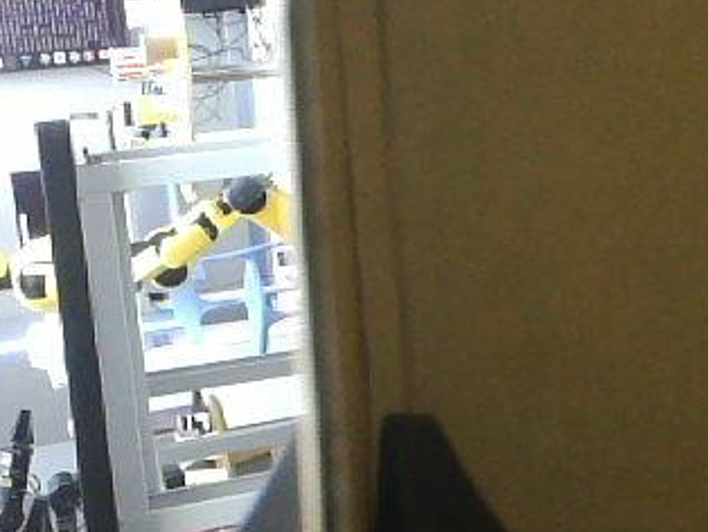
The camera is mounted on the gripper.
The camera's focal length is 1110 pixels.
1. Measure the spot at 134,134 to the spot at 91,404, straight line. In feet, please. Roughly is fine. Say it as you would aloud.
Seven feet.
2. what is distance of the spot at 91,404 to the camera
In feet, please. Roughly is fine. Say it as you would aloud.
Five feet.
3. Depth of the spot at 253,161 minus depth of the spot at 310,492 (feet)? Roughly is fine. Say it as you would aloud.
Five feet.
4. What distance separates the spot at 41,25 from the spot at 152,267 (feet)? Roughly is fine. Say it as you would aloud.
Six feet.
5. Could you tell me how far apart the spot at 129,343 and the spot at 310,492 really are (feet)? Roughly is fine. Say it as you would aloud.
Five feet.
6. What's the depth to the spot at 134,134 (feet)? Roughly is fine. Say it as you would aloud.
Twelve feet.
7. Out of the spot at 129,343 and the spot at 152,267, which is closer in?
The spot at 129,343.
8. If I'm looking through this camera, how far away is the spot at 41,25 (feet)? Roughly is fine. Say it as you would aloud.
Fifteen feet.
